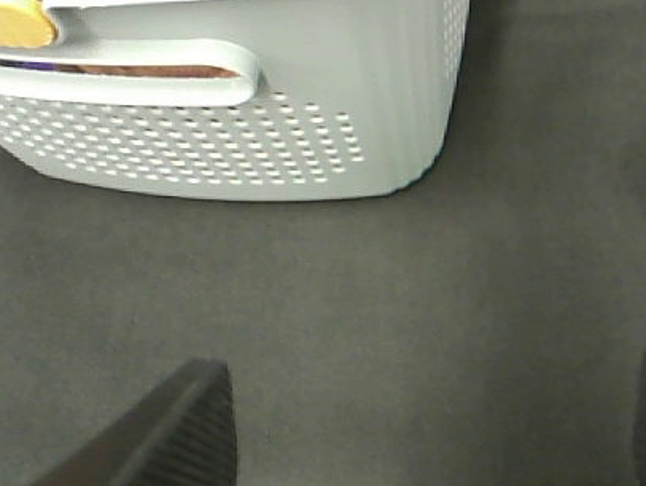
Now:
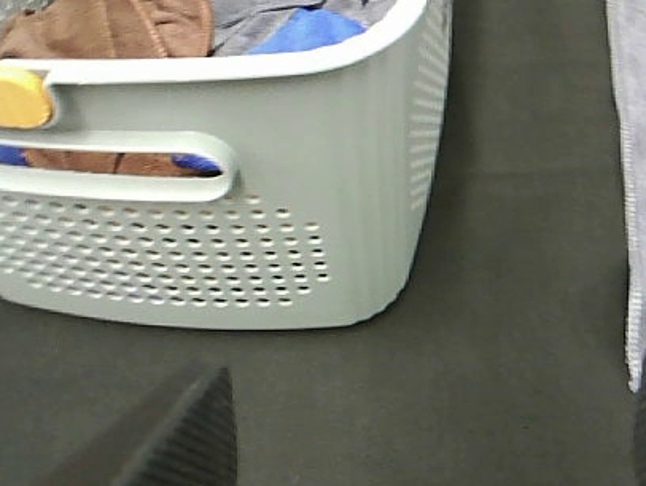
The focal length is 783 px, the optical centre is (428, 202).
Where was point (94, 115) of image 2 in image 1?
[102, 26]
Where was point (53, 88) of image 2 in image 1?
[53, 11]
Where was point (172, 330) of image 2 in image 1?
[211, 199]
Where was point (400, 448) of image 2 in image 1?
[441, 313]
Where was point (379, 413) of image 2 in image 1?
[420, 279]
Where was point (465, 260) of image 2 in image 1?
[502, 117]
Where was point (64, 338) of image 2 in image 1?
[106, 209]
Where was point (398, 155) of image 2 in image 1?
[431, 38]
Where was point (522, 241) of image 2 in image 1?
[562, 94]
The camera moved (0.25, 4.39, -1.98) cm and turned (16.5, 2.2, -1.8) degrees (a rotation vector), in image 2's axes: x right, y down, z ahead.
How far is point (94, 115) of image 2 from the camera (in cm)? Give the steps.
Match in image 1: (102, 26)
Lens distortion: small
Corrected for the turn = (102, 26) rotated by (-16.5, -2.2, 1.8) degrees = (77, 243)
Parallax in y = 243 - 115 = 128 px
Pixels from centre = 243 - 202 = 41 px
Depth = (focal length · move down - pixels from centre · move ahead) / parallax = (783 · 4.39 - 41 · (-1.98)) / 128 = (3437.37 - (-81.18)) / 128 = 3518.55 / 128 = 27.5 cm
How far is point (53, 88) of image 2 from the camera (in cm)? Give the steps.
Match in image 1: (53, 11)
Lens distortion: small
Corrected for the turn = (53, 11) rotated by (-16.5, -2.2, 1.8) degrees = (30, 227)
Parallax in y = 227 - 88 = 139 px
Pixels from centre = 227 - 202 = 25 px
Depth = (focal length · move down - pixels from centre · move ahead) / parallax = (783 · 4.39 - 25 · (-1.98)) / 139 = (3437.37 - (-49.5)) / 139 = 3486.87 / 139 = 25.1 cm
